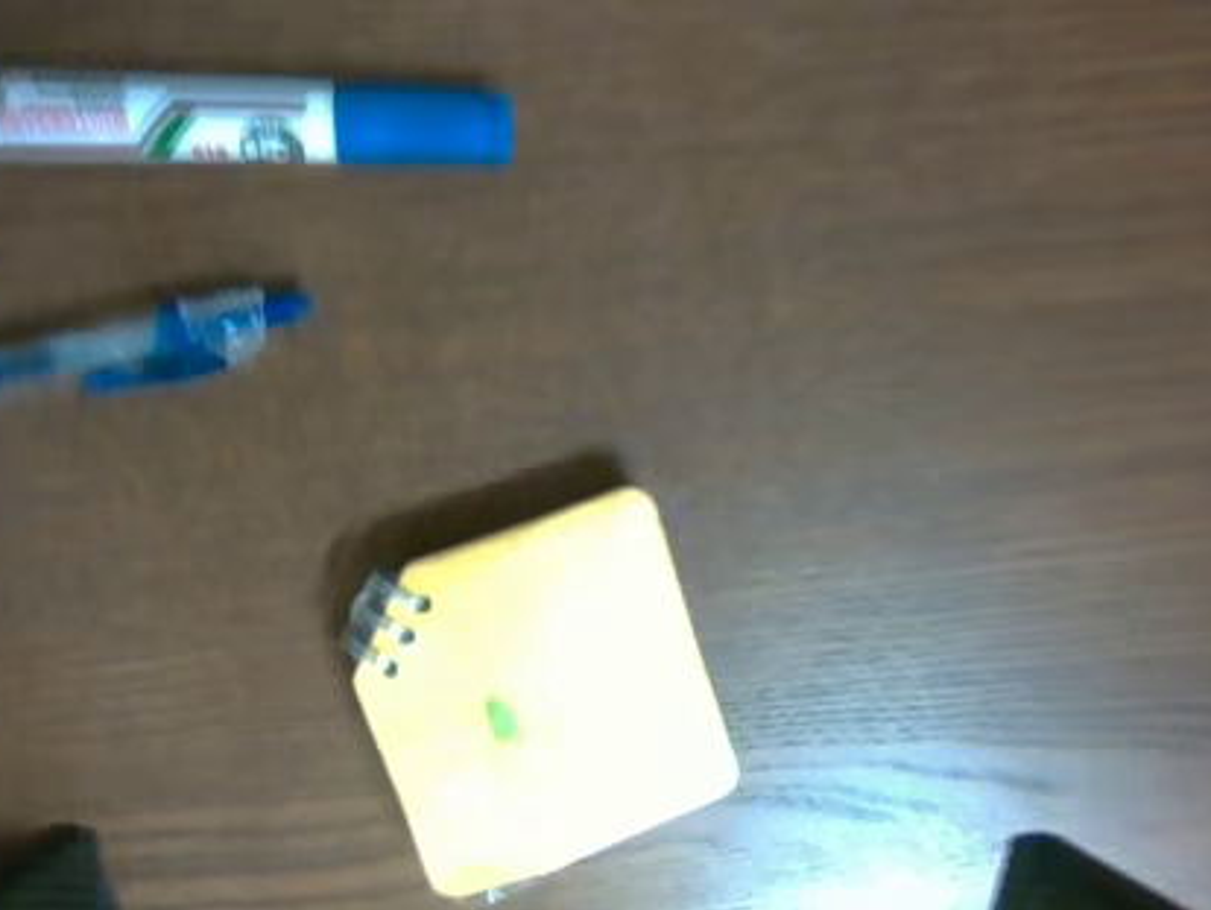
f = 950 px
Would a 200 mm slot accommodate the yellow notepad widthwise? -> Yes.
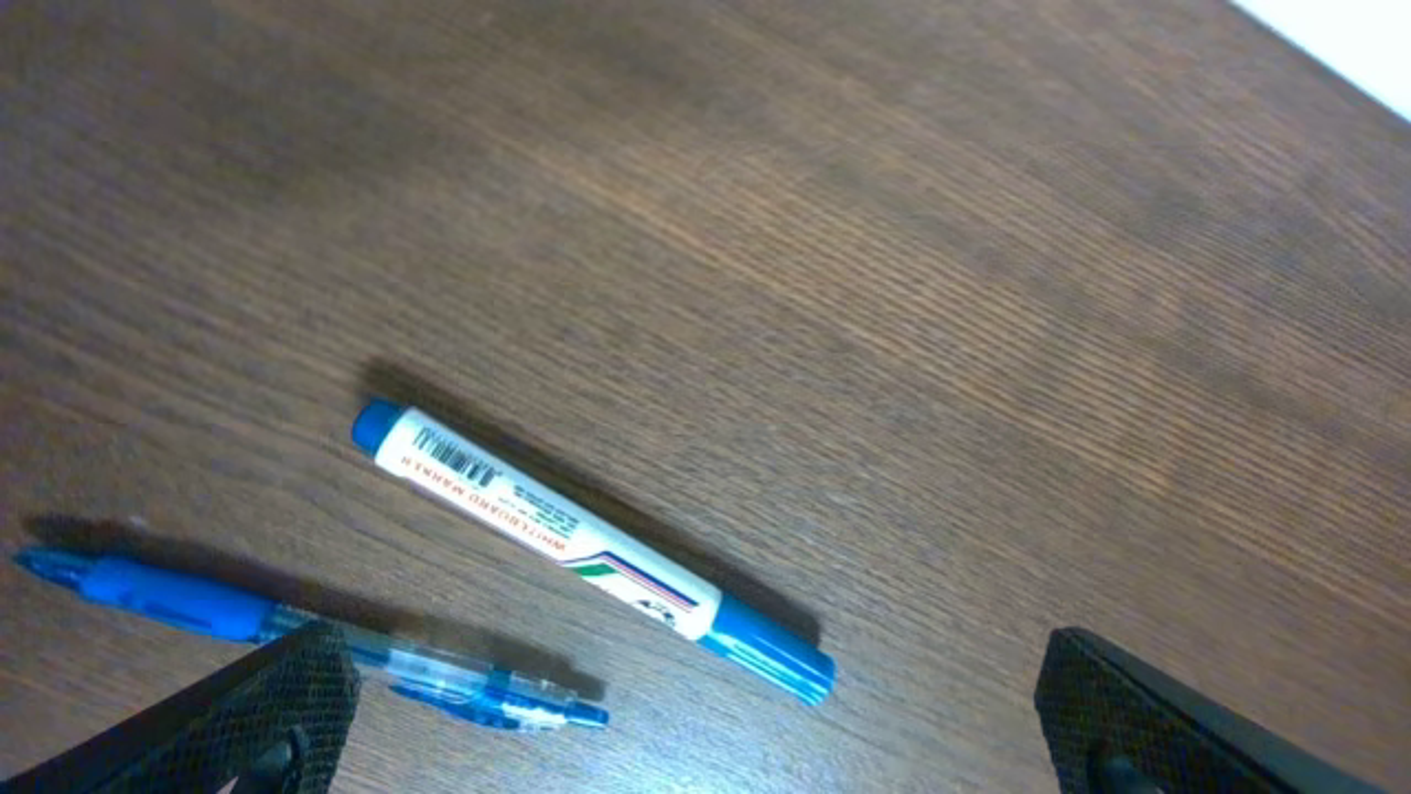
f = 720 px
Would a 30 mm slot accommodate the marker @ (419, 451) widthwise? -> Yes.
